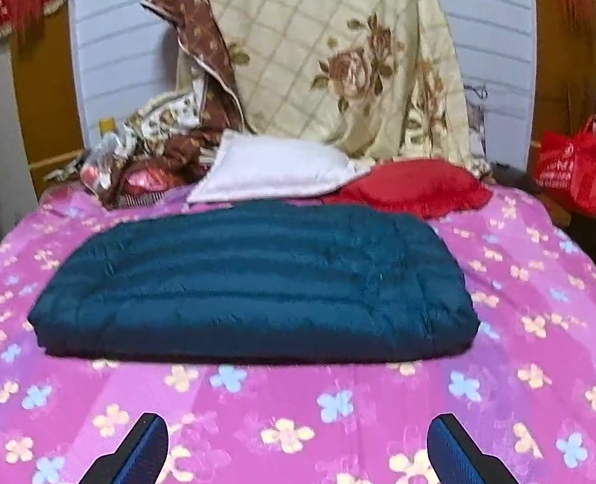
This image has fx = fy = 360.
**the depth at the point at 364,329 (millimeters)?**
Close to 354 mm.

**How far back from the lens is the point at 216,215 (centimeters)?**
It's 51.0 cm away.

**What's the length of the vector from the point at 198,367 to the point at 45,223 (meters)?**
Estimated: 0.798 m.

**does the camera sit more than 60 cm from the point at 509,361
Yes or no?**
no

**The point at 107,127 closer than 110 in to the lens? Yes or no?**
yes

